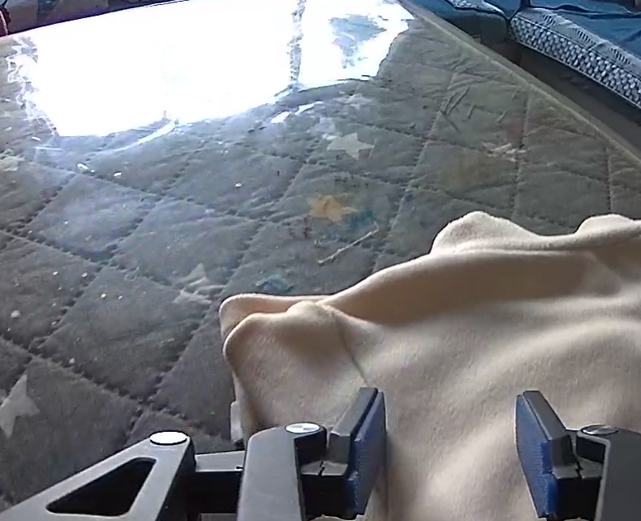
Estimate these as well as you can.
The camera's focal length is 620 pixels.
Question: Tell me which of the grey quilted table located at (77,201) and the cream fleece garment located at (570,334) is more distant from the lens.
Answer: The grey quilted table

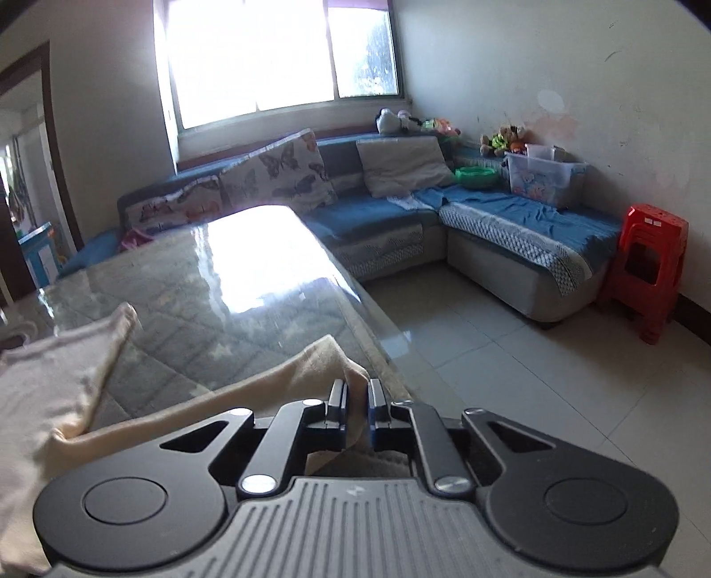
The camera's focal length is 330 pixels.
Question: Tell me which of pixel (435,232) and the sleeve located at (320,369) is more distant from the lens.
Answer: Pixel (435,232)

